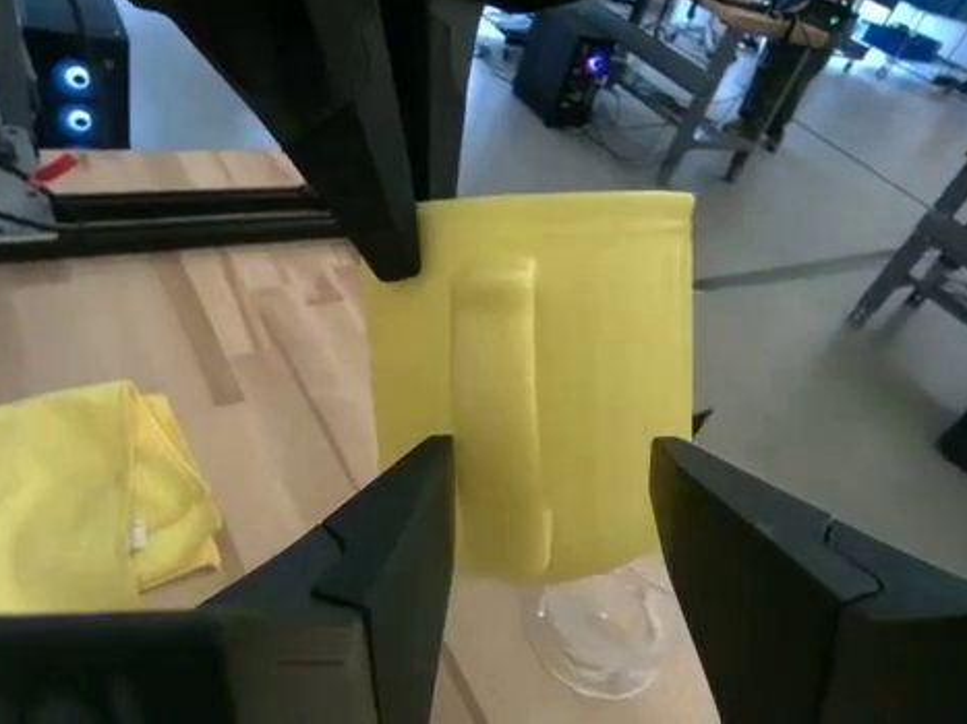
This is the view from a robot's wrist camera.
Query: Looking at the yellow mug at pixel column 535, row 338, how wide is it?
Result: Looks like 2.9 in.
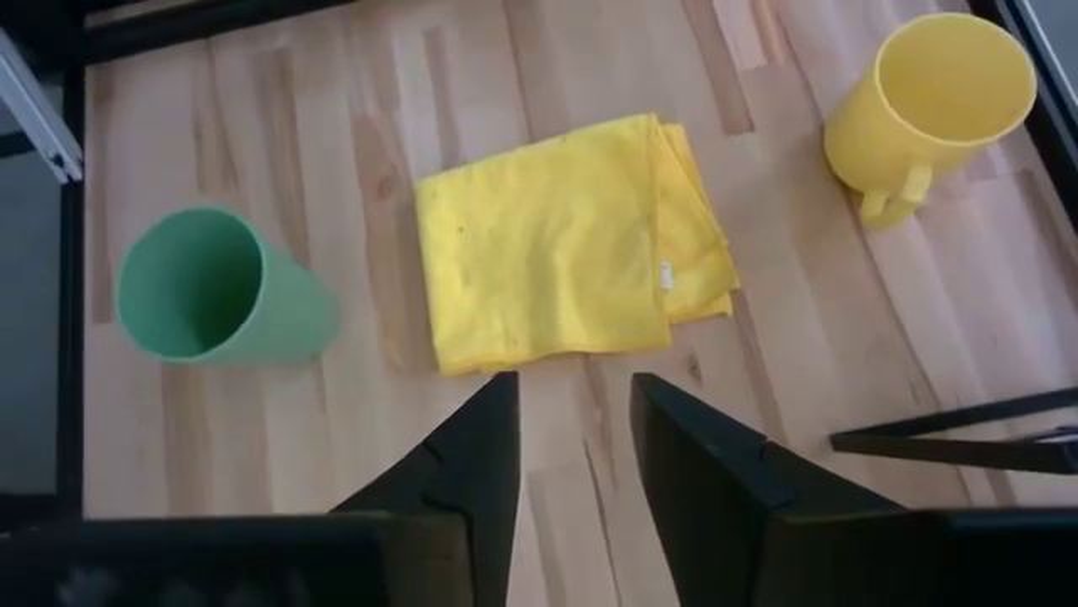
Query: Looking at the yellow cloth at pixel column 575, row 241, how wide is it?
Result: Looks like 8.3 in.
